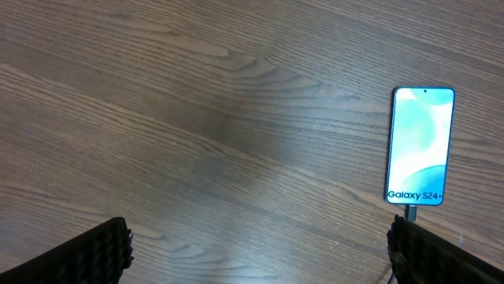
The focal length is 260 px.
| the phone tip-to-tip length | 15.6 centimeters |
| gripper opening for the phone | 7.5 centimeters |
